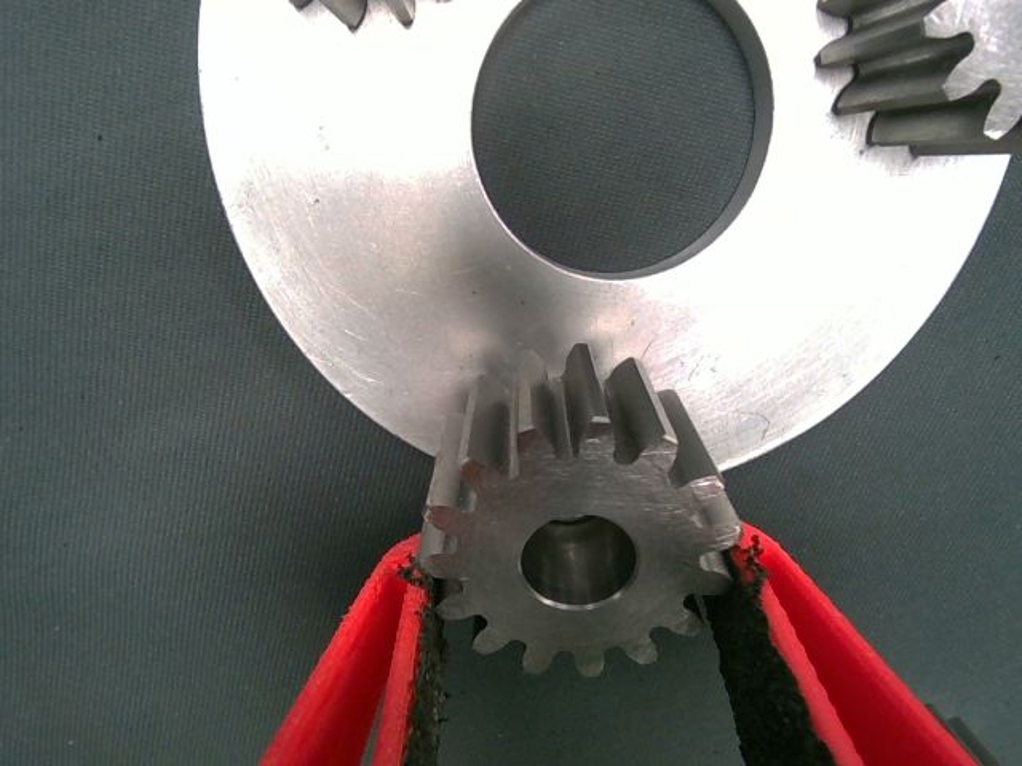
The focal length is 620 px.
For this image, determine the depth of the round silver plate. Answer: 104 millimetres
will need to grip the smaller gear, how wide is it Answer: 37 millimetres
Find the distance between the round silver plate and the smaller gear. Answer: 62 millimetres
